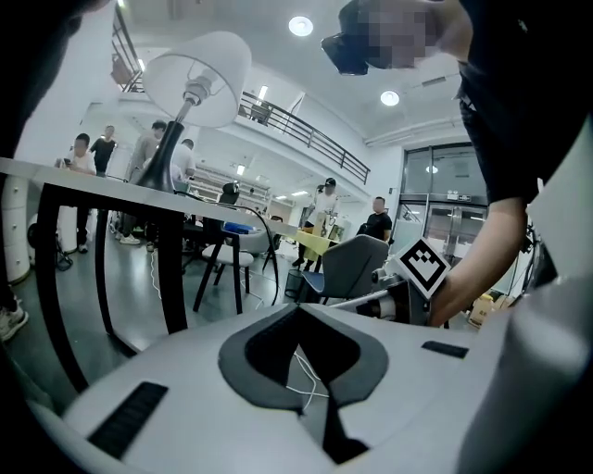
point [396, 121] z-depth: 328.0 cm
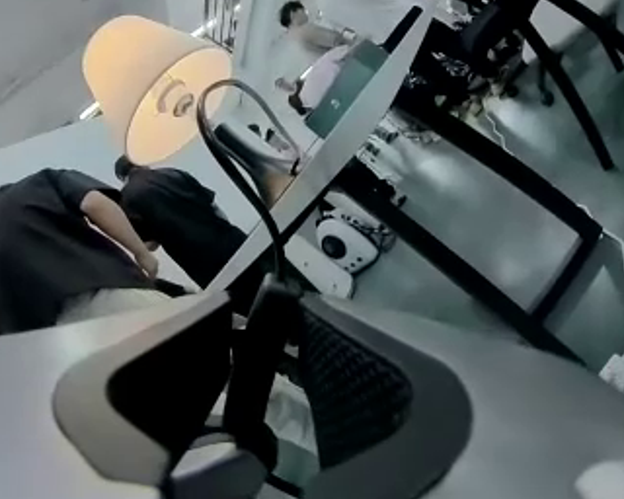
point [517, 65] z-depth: 127.2 cm
